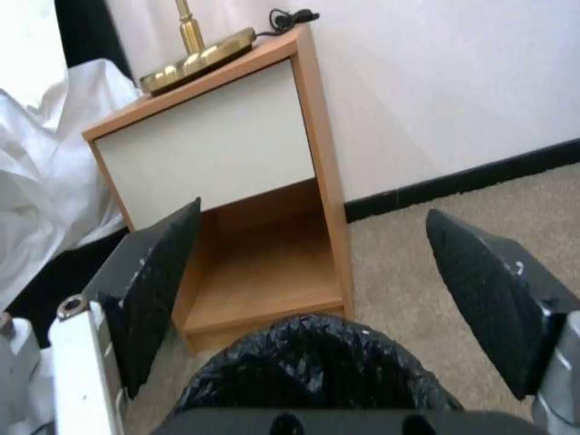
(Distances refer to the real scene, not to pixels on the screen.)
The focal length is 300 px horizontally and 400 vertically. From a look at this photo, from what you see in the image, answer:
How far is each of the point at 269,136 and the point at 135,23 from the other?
518 millimetres

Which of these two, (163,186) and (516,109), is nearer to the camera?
(163,186)

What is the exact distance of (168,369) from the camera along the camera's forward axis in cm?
70.7

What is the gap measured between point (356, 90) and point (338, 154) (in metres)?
0.138

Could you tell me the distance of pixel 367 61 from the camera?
717 millimetres

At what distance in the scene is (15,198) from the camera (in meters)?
0.367

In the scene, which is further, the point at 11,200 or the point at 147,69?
the point at 147,69

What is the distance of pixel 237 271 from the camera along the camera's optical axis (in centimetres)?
78.0

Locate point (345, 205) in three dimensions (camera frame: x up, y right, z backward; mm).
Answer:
(27, 167, -881)

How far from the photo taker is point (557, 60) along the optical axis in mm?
669

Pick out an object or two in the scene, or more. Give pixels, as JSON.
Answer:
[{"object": "liner", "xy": [315, 368]}]

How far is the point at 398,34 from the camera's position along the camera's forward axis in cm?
68.5

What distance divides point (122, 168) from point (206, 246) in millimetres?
329

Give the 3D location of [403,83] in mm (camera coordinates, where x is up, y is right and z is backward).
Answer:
(250, 284, -730)

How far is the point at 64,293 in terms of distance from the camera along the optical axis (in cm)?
52.1

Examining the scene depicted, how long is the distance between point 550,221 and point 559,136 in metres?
0.206

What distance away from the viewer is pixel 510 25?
65.0 centimetres

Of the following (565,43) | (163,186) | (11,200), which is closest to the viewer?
(11,200)
